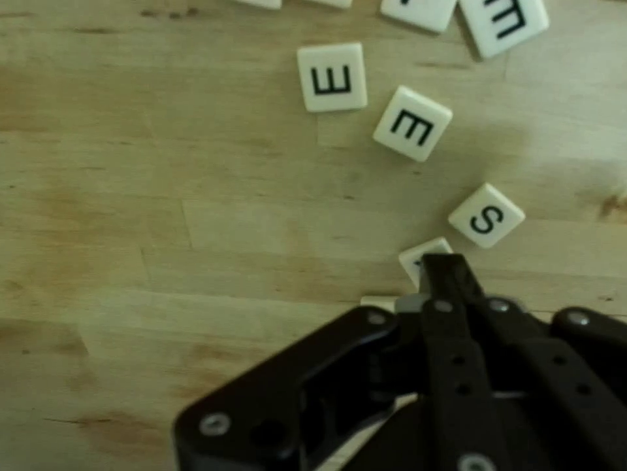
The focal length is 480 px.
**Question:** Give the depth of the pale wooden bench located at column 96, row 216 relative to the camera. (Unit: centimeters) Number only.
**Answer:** 19

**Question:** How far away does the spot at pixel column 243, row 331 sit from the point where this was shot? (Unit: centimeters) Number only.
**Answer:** 22

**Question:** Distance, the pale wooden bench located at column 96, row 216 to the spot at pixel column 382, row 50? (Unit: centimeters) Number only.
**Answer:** 12

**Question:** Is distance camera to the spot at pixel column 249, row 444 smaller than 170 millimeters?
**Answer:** yes

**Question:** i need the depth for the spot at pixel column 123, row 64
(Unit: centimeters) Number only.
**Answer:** 15

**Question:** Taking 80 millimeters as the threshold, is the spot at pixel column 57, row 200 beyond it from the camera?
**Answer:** yes

